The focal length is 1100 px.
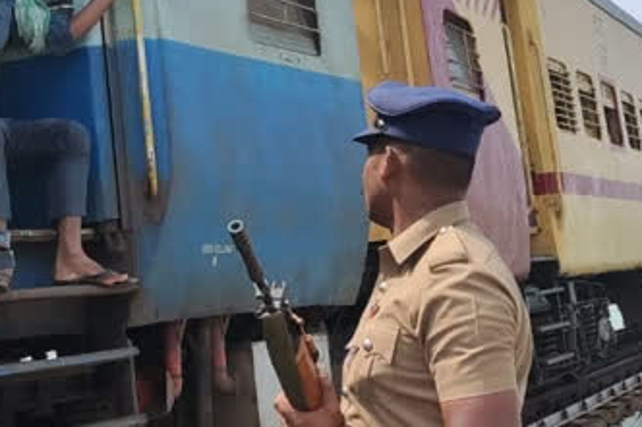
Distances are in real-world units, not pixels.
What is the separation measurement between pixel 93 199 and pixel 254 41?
3.34 ft

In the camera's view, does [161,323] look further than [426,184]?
Yes

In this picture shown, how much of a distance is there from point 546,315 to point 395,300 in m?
6.28

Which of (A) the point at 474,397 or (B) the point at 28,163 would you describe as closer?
(A) the point at 474,397

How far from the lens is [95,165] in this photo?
13.4 feet

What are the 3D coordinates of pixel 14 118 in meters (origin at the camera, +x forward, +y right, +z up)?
(4.23, -1.12, 0.35)

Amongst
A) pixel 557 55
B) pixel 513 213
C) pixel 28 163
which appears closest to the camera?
pixel 28 163

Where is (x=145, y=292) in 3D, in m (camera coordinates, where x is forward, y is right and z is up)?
(3.99, -0.60, -0.27)

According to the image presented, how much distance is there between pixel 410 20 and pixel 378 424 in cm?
435

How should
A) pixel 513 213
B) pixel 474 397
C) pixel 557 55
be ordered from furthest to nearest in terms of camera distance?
pixel 557 55 > pixel 513 213 > pixel 474 397

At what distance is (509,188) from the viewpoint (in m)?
6.69

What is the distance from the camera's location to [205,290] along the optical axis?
4234 millimetres

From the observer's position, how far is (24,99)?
14.0 ft

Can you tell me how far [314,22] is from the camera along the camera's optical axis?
5053 millimetres

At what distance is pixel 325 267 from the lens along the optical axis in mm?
4906

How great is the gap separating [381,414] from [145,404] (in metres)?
2.49

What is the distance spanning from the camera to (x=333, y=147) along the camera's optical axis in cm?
500

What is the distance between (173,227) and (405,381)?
7.56ft

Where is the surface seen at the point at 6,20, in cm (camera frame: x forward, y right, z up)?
(394, -107, 67)

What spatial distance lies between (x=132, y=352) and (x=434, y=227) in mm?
1938

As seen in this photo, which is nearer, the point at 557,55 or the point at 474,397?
the point at 474,397

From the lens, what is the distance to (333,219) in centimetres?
496

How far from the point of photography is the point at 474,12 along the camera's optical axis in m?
7.01
